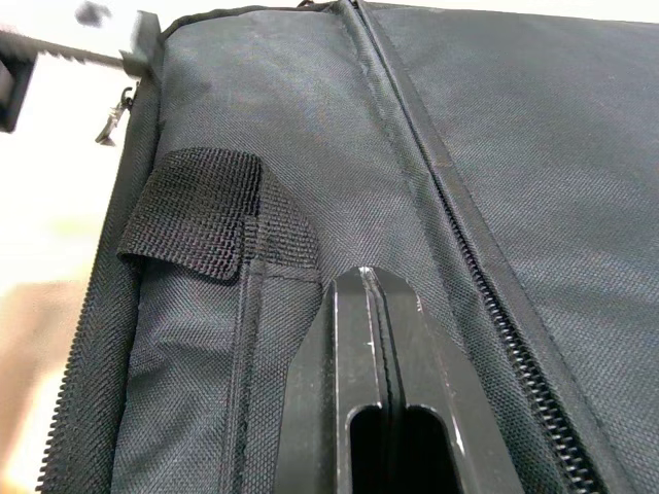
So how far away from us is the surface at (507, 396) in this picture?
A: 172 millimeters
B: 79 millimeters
B

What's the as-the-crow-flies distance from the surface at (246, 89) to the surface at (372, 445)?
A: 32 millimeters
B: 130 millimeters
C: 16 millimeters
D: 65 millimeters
B

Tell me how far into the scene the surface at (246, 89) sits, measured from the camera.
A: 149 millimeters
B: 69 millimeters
A

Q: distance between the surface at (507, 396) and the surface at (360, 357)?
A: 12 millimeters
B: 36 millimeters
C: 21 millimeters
B

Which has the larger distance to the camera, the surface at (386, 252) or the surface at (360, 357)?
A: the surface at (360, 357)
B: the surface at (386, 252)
B

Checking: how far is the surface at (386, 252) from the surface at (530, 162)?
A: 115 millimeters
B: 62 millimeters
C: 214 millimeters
B

